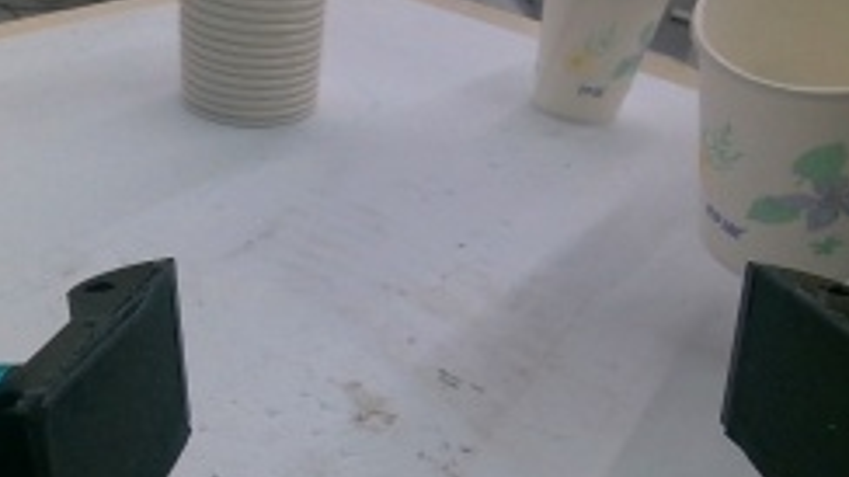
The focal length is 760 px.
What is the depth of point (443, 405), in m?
0.237
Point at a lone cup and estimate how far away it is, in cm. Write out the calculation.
Pixel: (596, 29)
Endpoints: (539, 30), (649, 48)
Apparent size = √((649 - 539)² + (48 - 30)²) = 111 px
Physical size ≈ 6.1 cm
Depth = focal length · physical size / apparent size = 760 · 6.1 / 111 = 41.8 cm
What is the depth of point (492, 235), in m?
0.327
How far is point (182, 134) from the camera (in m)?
0.365
